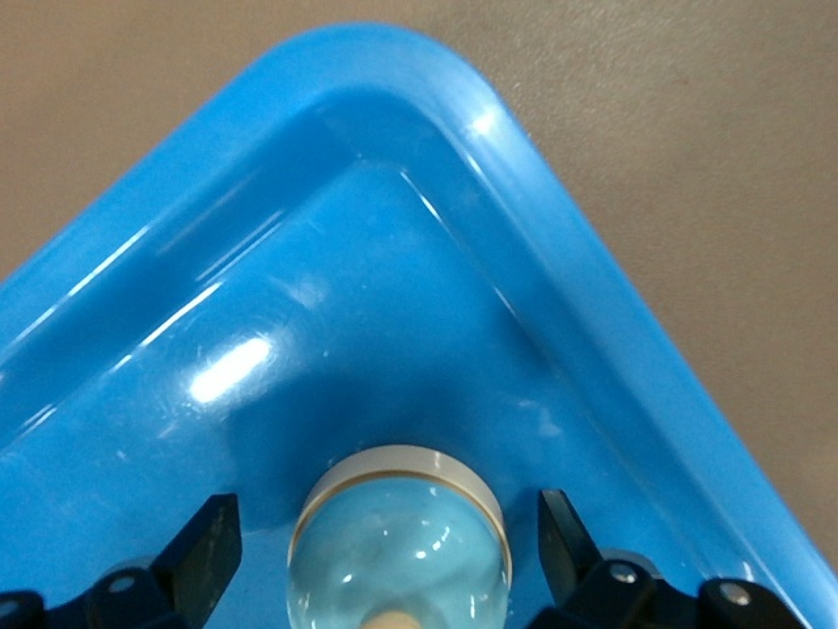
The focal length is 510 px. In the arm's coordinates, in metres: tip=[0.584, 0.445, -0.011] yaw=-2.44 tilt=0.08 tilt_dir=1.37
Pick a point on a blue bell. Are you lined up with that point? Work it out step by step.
Blue bell: pixel (400, 551)
Spot straight below the gripper: (388, 501)
Gap right in the image ≈ 0.008 m
Gap up in the image ≈ 0.013 m (measured parallel to the ground, though from here the point appears below the landing spot)
Image right, in the arm's axes = (cos(yaw), sin(yaw)) = (cos(-2.44), sin(-2.44)) = (-0.764, -0.645)
Image up, in the arm's axes = (-sin(yaw), cos(yaw)) = (0.645, -0.764)
Move = gap right × image right + gap up × image up = 0.008 × (-0.764, -0.645) + 0.013 × (0.645, -0.764) = (0.002, -0.015) m
New position = tip + move = (0.584, 0.445) + (0.002, -0.015) = (0.586, 0.430) m
Length of the move = √(0.002² + (-0.015)²) = 0.015 m
Lined up (within 0.02 m)? 0.015 < 0.02, so yes
